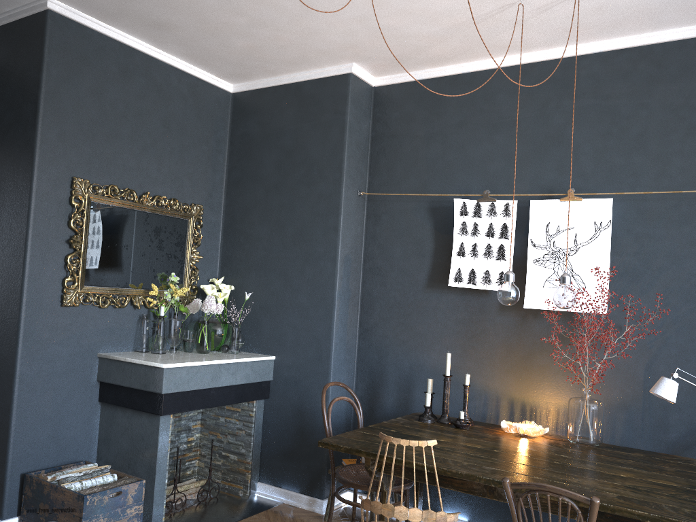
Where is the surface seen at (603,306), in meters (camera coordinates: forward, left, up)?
(3.13, -1.33, -0.18)

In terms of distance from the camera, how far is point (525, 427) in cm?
337

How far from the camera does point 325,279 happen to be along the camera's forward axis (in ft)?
13.4

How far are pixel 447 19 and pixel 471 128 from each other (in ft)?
2.56

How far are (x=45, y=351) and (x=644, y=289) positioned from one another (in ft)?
11.2

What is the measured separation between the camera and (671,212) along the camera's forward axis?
10.7 feet

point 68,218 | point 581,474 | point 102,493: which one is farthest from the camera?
point 68,218

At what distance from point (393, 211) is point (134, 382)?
2.01 metres

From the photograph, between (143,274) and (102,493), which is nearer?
(102,493)

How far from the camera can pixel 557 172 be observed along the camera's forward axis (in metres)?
3.61

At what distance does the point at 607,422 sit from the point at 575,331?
60cm

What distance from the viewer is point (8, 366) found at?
11.1 ft

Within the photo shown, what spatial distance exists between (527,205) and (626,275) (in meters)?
0.71

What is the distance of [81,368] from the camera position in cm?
367

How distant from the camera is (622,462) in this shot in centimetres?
284

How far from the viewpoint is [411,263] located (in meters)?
4.09

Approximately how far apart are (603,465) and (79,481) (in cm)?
268

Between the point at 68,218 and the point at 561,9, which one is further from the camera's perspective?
the point at 68,218

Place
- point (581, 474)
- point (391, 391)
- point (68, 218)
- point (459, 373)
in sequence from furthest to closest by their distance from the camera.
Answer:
point (391, 391) > point (459, 373) > point (68, 218) > point (581, 474)

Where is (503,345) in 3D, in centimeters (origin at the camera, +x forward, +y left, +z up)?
(371, -96, -46)

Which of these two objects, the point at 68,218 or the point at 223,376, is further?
the point at 223,376

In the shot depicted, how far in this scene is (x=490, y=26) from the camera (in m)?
3.41

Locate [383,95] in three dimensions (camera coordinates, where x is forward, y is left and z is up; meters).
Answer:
(4.30, -0.25, 1.25)
